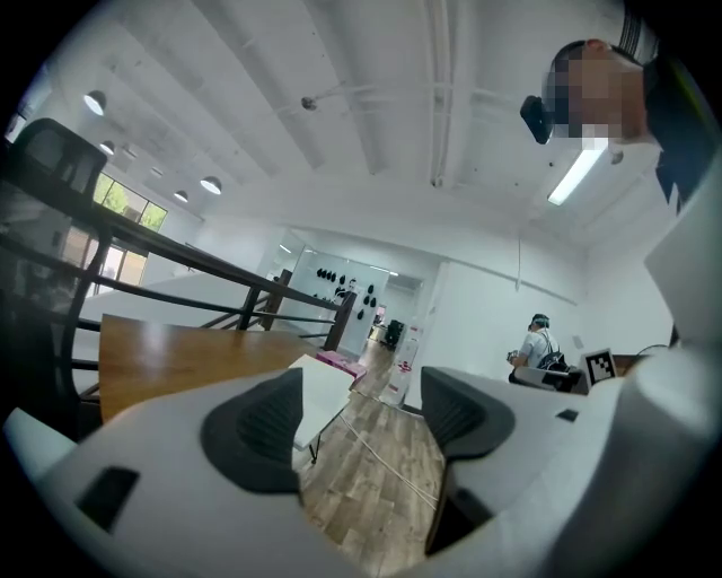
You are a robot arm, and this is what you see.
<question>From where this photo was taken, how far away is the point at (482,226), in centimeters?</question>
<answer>Around 218.8 cm.</answer>
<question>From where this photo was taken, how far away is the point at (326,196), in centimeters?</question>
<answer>Around 300.7 cm.</answer>
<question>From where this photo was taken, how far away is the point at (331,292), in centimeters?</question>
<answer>Around 466.2 cm.</answer>
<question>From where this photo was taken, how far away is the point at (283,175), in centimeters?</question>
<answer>Around 361.3 cm.</answer>
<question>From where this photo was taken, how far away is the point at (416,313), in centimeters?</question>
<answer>Around 379.4 cm.</answer>
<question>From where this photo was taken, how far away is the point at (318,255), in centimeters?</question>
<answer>Around 503.2 cm.</answer>
